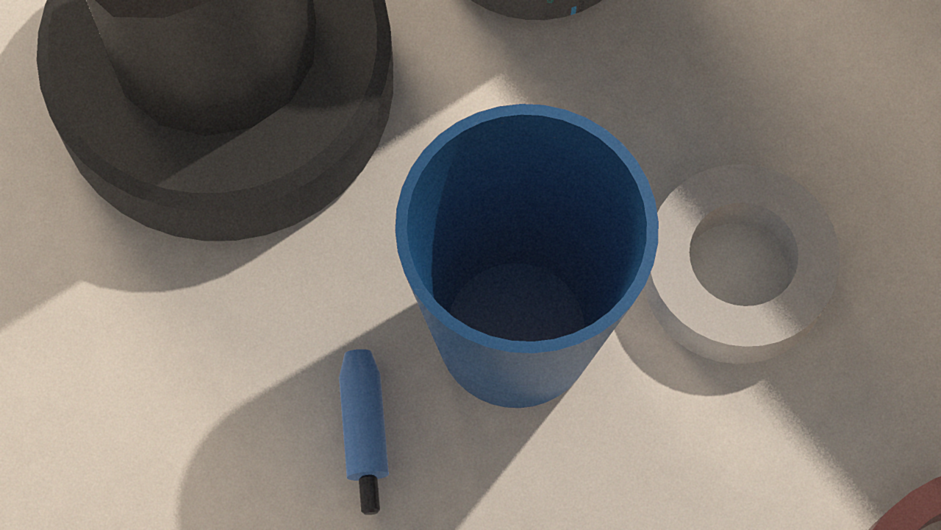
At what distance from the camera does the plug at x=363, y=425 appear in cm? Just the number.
57.0
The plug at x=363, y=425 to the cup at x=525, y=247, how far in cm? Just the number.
7.1
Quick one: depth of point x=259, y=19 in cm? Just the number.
51.8
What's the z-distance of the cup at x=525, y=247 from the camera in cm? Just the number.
58.4
